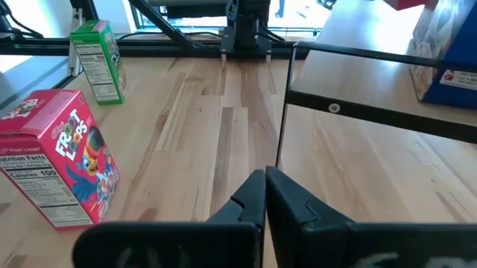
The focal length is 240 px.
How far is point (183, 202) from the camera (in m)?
0.272
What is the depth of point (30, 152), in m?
0.178
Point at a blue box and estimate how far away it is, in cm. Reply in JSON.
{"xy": [444, 34], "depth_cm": 15.4}
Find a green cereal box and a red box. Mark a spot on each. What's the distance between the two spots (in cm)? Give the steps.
Green cereal box: at (93, 39), depth ≈ 35.6 cm
Red box: at (58, 166), depth ≈ 19.0 cm
Gap in the image plane ≈ 18.2 cm
Depth gap = 35.6 − 19.0 = 16.6 cm
Distance = √(gap in the image plane² + depth gap²) = √(18.2² + 16.6²) = 24.6 cm
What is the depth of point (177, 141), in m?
0.353
